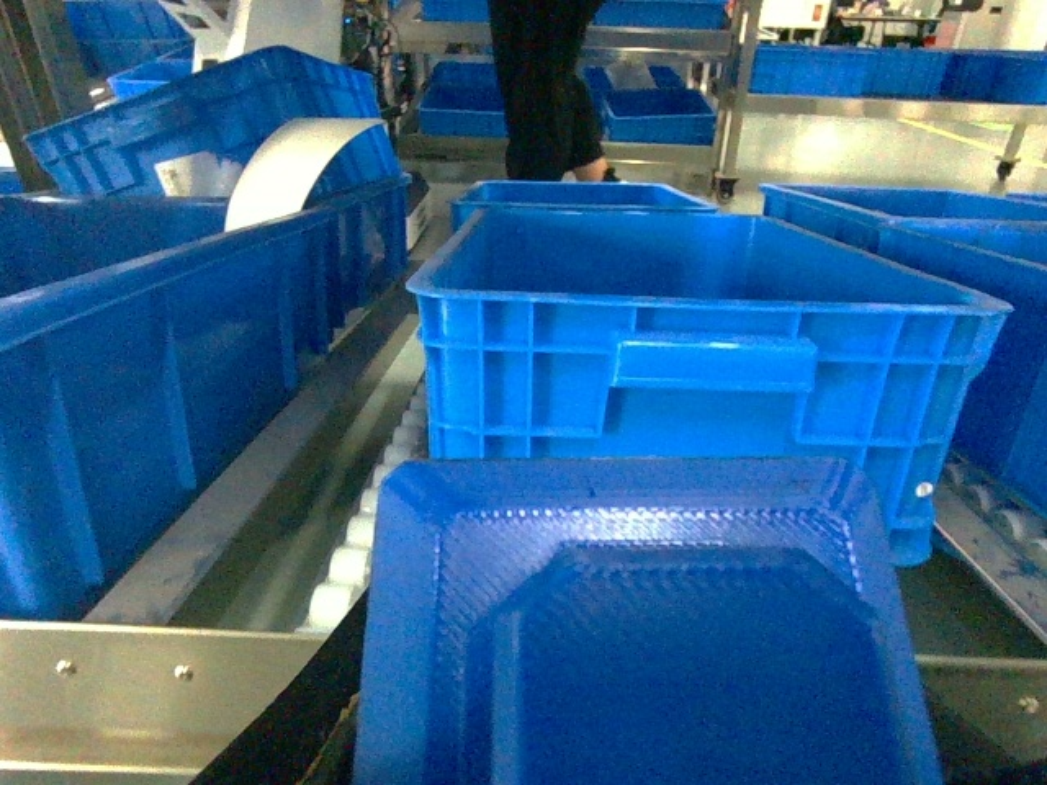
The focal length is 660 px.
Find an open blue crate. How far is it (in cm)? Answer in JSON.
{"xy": [704, 326], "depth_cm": 33.8}
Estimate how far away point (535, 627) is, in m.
0.07
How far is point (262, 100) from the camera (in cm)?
70.8
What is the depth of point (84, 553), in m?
0.34
